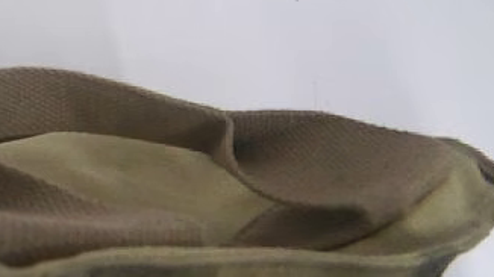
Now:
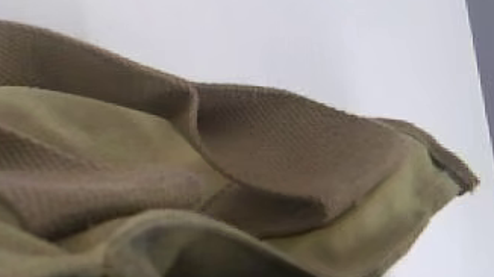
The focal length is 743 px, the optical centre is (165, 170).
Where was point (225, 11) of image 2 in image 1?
[263, 39]
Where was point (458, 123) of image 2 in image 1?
out of view
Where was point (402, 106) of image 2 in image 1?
[462, 119]
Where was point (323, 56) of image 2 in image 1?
[372, 75]
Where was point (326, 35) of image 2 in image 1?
[373, 53]
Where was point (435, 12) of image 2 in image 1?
[489, 18]
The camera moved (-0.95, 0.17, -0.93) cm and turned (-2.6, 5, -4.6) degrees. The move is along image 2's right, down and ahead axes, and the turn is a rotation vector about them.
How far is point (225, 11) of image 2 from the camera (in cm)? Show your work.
In image 1: (263, 39)
Lens distortion: small
Without the rotation = (263, 39) rotated by (2.6, -5, 4.6) degrees = (210, 11)
Shift in x = 210 - 225 = -15 px
Pixels from centre = 210 - 165 = 45 px
Depth = (focal length * move right - pixels from centre * move ahead) / shift = (743 * (-0.95) - 45 * (-0.93)) / (-15) = (-705.85 - (-41.85)) / (-15) = -664 / (-15) = 44.3 cm
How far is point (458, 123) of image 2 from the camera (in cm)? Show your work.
In image 1: out of view, so can't triangulate
Estimated depth ≈ 64.4 cm
